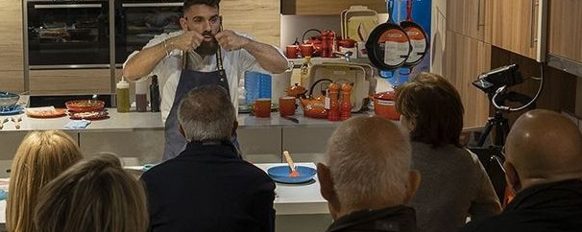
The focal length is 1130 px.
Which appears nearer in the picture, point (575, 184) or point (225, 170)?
point (575, 184)

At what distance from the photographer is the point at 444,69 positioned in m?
5.94

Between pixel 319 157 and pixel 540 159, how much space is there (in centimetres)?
349

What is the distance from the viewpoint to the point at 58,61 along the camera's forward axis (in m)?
8.32

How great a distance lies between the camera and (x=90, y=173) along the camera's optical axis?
2257 mm

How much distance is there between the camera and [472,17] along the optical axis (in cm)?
513

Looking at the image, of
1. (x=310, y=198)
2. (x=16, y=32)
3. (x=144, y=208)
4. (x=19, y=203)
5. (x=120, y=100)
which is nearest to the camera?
(x=144, y=208)

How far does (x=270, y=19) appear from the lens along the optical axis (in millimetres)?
8570

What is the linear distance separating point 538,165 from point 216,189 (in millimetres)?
924

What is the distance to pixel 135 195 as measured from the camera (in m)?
2.29

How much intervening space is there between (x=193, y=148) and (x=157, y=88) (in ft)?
9.42

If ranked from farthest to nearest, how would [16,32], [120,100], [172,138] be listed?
[16,32], [120,100], [172,138]

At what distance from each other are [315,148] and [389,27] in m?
1.01

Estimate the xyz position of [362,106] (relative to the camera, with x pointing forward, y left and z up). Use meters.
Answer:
(6.36, -0.40, 0.05)

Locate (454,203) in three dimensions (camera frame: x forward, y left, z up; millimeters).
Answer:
(3496, -496, -267)

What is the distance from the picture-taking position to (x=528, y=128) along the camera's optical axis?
9.18ft

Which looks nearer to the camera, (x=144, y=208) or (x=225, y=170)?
(x=144, y=208)

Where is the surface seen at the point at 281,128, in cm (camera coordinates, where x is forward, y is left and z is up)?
(612, 5, -7)

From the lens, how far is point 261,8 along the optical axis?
8524 millimetres

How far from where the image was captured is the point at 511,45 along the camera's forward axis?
4.66 meters

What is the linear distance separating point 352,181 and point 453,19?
3187 millimetres

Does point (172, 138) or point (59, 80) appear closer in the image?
point (172, 138)

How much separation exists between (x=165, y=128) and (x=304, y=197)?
116cm
